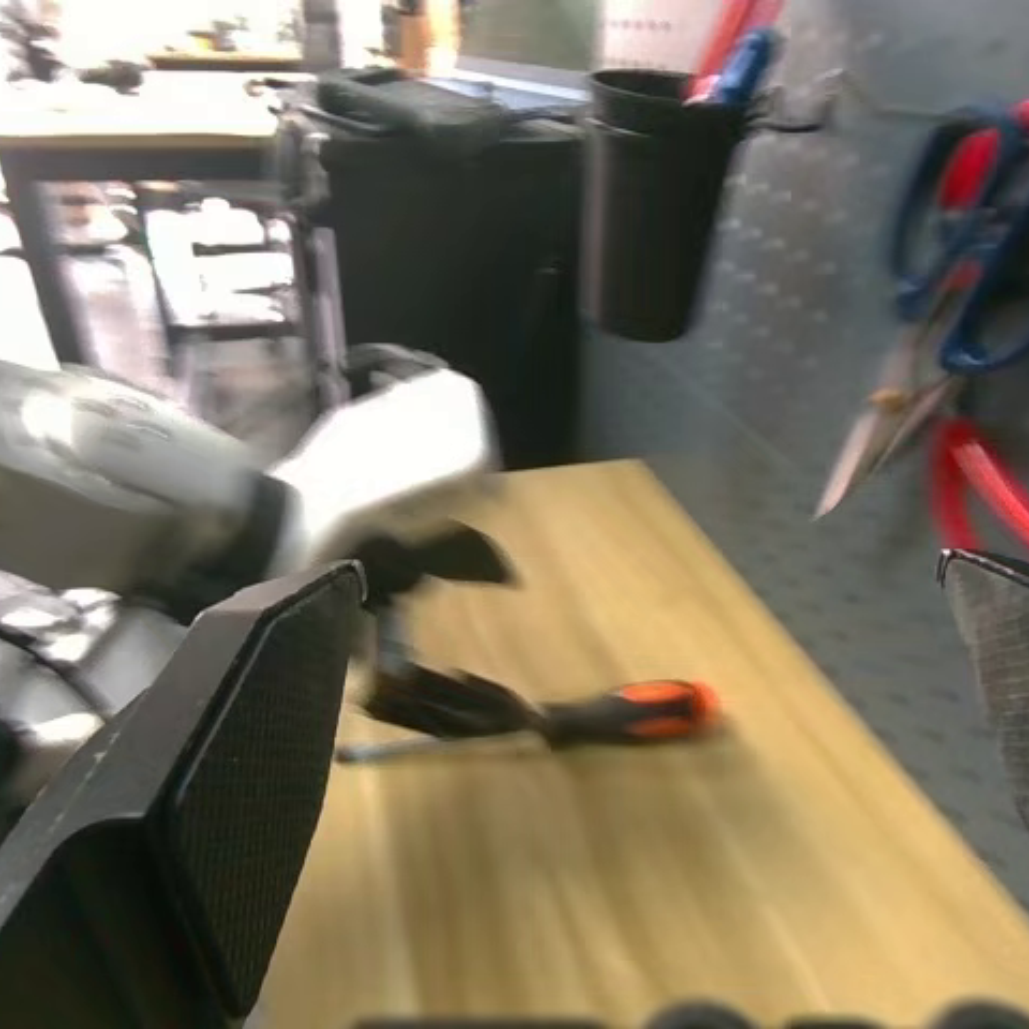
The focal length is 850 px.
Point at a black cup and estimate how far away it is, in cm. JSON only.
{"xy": [659, 151], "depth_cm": 37.5}
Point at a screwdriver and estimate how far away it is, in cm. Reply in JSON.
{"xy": [663, 708], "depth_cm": 39.6}
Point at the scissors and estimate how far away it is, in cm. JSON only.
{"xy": [1025, 236], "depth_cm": 27.8}
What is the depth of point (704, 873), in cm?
34.3
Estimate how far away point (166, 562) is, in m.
0.257
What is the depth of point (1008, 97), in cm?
28.3
